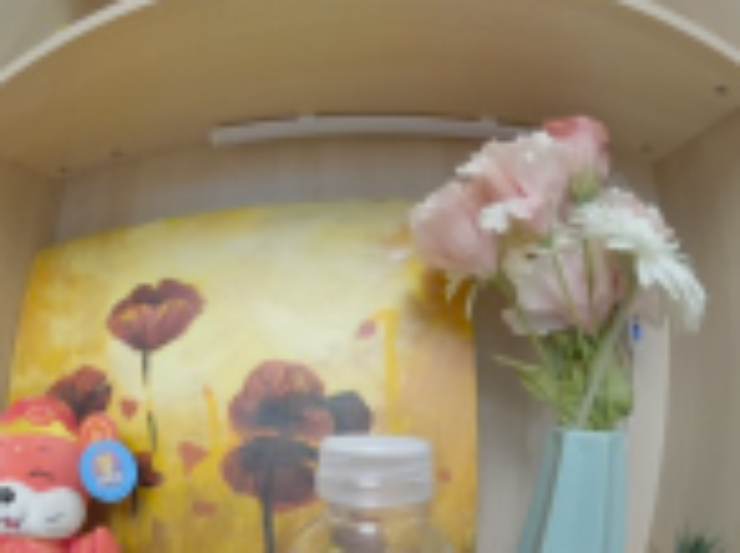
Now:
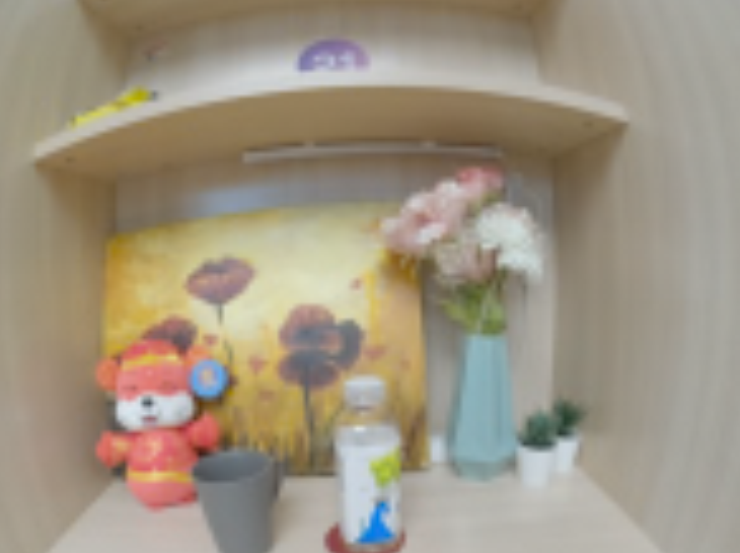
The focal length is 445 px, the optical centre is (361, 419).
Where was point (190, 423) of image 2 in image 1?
[76, 537]
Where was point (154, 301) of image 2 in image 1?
[68, 342]
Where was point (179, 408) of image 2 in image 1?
[53, 512]
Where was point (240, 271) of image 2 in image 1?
[183, 301]
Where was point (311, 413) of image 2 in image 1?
[274, 547]
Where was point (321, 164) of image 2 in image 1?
[327, 152]
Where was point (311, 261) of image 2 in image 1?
[294, 288]
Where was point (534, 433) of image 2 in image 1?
out of view
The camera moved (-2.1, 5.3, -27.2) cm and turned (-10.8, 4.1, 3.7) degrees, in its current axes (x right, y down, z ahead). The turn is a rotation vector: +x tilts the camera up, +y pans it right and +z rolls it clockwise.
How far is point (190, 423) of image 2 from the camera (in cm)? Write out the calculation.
In image 1: (76, 537)
Lens distortion: too large to triangulate
Depth ≈ 58.1 cm
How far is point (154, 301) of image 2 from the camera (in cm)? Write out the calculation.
In image 1: (68, 342)
Lens distortion: too large to triangulate
Depth ≈ 61.6 cm
